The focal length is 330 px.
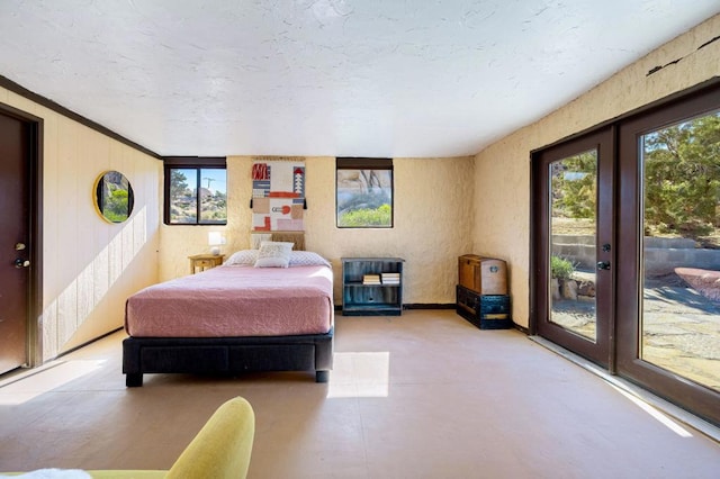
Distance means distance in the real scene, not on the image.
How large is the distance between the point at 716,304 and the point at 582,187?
1.38 metres

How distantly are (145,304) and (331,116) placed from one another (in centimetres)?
237

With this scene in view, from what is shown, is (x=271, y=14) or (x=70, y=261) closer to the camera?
(x=271, y=14)

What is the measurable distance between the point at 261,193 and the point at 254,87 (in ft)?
8.20

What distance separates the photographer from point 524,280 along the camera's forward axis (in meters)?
3.82

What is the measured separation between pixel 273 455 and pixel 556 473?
1422 mm

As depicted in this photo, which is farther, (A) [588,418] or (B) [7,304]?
(B) [7,304]

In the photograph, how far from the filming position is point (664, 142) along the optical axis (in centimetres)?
226

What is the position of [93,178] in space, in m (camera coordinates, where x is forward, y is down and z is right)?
(3.58, -0.67, -2.93)

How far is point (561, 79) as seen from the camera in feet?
8.41

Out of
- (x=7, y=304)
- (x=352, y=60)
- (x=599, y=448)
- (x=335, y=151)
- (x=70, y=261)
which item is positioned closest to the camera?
(x=599, y=448)

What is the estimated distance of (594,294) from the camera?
2.85 meters

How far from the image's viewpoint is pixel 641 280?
2406 mm

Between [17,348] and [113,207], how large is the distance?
67.9 inches

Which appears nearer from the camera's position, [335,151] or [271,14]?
[271,14]

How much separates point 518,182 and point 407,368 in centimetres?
260

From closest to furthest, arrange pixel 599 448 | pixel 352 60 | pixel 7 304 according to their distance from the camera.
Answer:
pixel 599 448
pixel 352 60
pixel 7 304

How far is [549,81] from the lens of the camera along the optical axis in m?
2.60

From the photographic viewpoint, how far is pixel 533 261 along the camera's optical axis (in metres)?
3.70

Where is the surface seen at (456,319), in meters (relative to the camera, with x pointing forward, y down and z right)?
(4.50, 1.11, 1.33)

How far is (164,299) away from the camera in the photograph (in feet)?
8.32

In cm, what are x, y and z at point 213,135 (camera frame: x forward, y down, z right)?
(399, -128, -180)

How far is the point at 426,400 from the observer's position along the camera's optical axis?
2287 millimetres
